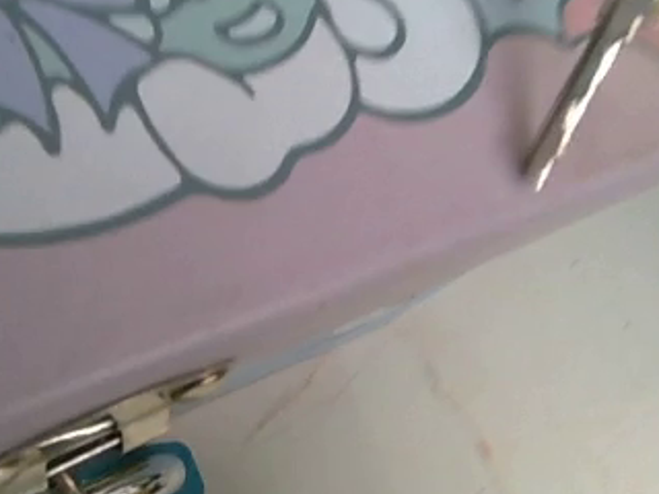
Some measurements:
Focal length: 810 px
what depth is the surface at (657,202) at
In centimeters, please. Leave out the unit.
20.3
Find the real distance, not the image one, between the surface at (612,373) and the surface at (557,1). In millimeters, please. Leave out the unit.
108
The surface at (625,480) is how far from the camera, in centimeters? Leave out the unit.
16.1
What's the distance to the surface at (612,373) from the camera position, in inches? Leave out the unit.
6.7
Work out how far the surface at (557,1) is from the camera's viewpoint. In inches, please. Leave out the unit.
3.3
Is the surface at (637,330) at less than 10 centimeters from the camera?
no
